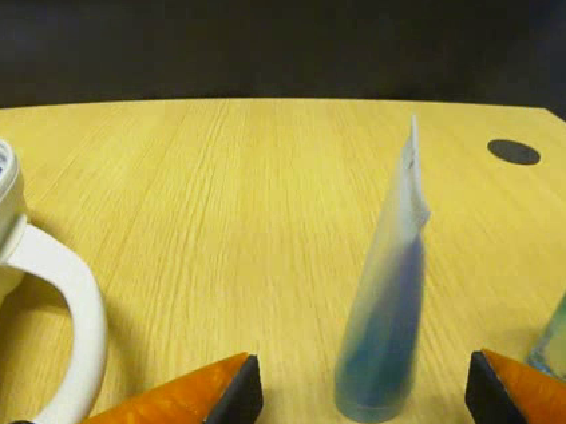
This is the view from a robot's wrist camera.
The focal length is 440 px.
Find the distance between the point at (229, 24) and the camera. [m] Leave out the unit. 0.376
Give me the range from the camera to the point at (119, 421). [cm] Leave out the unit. 9.8
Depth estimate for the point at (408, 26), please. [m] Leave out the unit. 0.377
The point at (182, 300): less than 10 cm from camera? no
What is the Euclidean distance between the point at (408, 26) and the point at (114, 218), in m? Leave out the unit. 0.340
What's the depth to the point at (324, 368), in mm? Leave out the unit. 169
